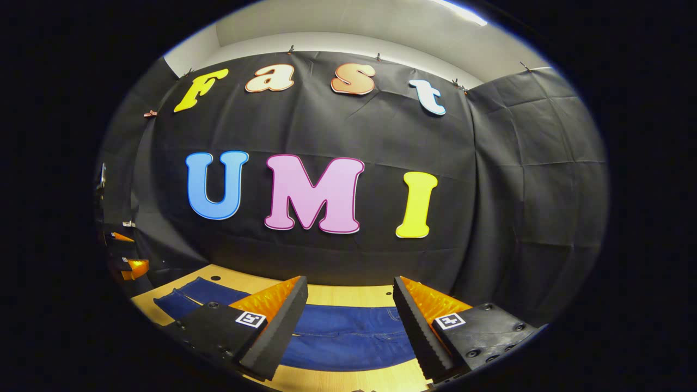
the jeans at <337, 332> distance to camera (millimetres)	376
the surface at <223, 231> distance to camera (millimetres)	593
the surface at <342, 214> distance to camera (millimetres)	623
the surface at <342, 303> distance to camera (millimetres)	553
